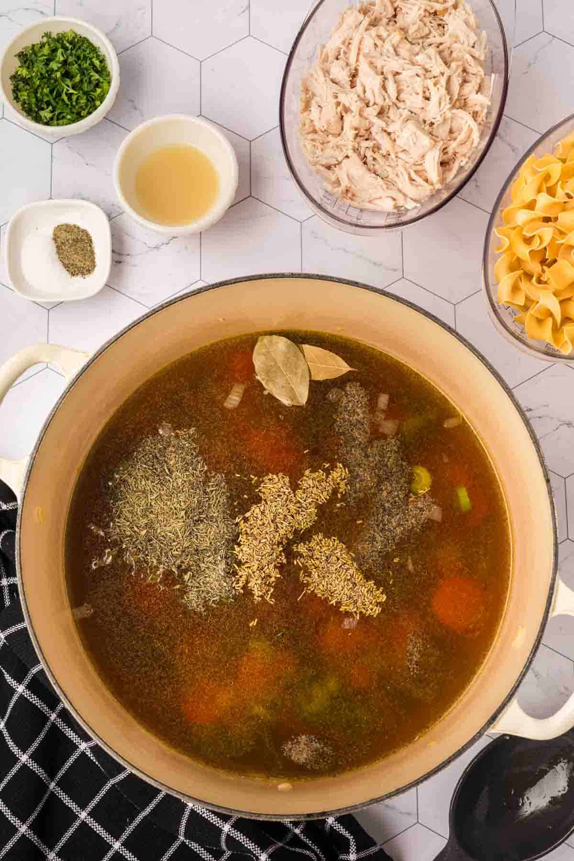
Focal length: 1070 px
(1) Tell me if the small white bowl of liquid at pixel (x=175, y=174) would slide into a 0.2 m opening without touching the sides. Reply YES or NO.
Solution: YES
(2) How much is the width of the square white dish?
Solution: 0.067 m
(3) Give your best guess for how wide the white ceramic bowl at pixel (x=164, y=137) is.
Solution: 0.074 m
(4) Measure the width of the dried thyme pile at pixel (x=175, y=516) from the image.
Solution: 0.067 m
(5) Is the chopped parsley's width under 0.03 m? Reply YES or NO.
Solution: NO
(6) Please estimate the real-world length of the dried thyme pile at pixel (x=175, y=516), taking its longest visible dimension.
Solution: 0.098 m
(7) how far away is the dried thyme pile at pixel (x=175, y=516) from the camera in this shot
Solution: 0.596 m
